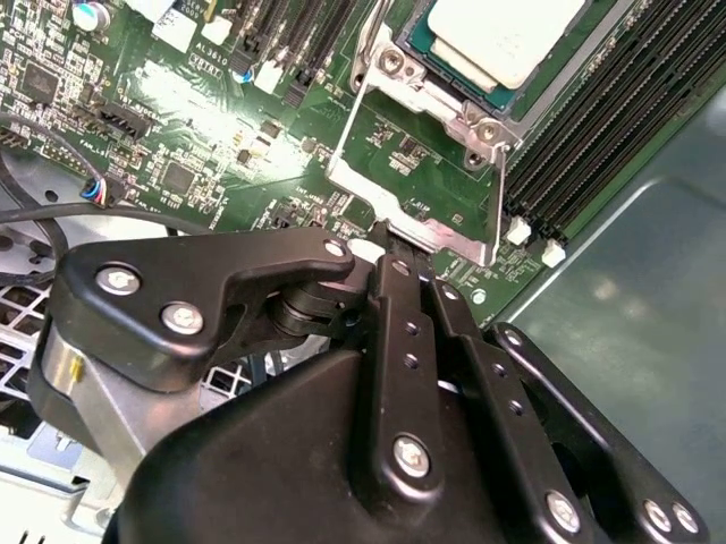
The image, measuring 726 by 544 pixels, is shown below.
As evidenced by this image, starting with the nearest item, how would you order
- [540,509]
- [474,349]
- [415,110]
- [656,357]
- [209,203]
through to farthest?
[540,509], [474,349], [656,357], [415,110], [209,203]

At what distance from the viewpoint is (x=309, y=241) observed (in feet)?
0.364

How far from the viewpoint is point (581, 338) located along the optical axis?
18.0 centimetres

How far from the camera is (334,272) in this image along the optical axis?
0.109 meters

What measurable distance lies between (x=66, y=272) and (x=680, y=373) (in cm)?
16.4

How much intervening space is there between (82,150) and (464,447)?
186 mm

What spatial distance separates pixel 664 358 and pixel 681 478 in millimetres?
37

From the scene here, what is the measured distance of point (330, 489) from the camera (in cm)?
6.0

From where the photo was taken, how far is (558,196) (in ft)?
0.629

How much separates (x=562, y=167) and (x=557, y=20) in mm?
56

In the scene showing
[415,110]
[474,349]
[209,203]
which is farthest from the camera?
[209,203]

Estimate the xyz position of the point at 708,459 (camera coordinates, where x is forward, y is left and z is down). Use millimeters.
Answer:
(122, -95, 52)

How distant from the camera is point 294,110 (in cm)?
17.5

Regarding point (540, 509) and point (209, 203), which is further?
point (209, 203)

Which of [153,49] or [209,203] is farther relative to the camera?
[209,203]

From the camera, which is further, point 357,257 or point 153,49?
point 153,49

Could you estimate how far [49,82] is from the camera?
0.550 ft

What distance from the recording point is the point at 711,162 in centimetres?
16.4

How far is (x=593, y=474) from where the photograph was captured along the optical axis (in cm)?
9.2

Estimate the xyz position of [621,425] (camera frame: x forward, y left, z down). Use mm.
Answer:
(148, -86, 52)

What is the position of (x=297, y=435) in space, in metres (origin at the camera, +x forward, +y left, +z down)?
(0.065, 0.009, 0.024)

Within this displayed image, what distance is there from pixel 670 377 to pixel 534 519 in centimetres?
10.8
